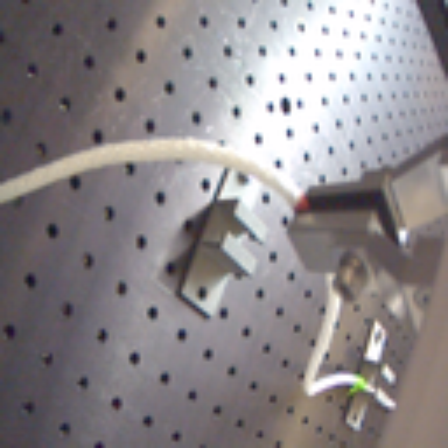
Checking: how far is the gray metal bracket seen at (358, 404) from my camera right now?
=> 36.2 centimeters
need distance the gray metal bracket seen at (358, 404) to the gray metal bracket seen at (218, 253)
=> 23.4 centimeters
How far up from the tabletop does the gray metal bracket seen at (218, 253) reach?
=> 3.0 centimeters
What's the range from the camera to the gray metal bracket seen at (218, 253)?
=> 23.5 centimeters
